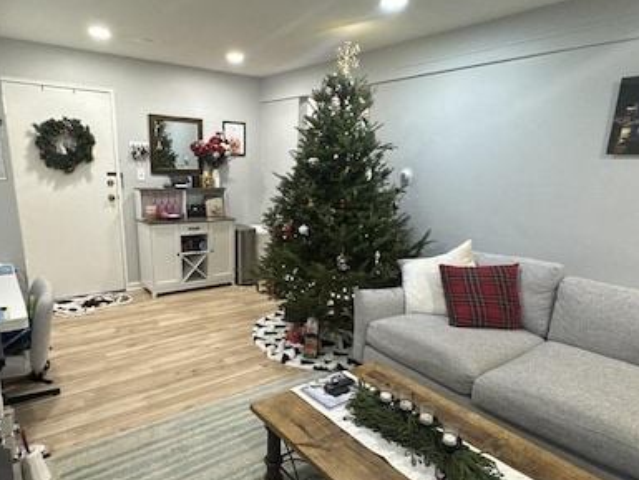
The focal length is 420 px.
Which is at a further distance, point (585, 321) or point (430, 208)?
point (430, 208)

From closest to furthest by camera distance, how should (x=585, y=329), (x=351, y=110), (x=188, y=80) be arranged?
(x=585, y=329) → (x=351, y=110) → (x=188, y=80)

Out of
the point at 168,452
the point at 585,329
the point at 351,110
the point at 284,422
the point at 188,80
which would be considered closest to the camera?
the point at 284,422

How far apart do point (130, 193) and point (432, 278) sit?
3.16 m

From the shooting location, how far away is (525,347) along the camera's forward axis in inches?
93.5

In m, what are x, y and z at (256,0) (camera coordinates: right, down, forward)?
(-0.41, -1.44, 2.69)

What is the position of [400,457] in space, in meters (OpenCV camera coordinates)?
(0.28, 0.77, 1.44)

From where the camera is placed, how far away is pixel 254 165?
5.24m

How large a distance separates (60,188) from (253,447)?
3.22 metres

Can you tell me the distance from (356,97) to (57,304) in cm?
328

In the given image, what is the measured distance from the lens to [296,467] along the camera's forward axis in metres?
1.87

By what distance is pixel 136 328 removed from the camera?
11.1 feet

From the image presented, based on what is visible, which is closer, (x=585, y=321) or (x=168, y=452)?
(x=168, y=452)

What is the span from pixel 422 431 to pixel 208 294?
332 cm

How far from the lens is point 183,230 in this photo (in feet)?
14.2

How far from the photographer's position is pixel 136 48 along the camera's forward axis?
12.4ft

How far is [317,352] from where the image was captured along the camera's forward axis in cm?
311

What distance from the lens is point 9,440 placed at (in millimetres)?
1365

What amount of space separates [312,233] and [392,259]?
602mm

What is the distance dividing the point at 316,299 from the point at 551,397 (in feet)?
5.08

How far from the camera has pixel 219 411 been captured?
7.48 feet

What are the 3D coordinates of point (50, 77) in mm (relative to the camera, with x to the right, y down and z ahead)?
(-2399, -1421, 3684)

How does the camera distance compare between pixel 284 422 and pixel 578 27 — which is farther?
pixel 578 27
